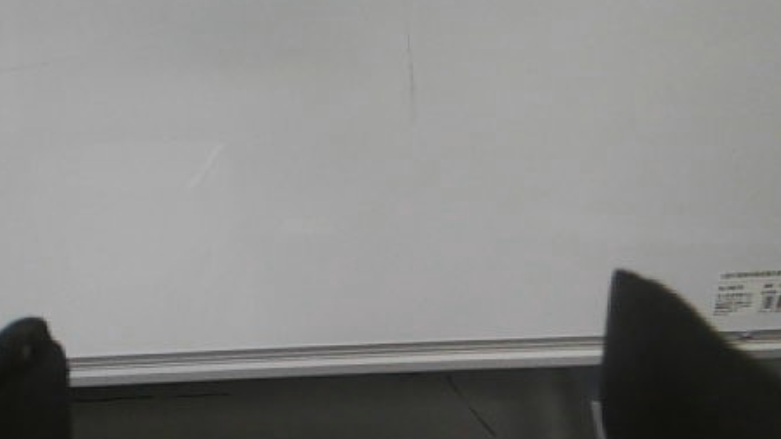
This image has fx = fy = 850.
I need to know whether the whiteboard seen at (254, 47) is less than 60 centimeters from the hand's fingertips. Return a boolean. True
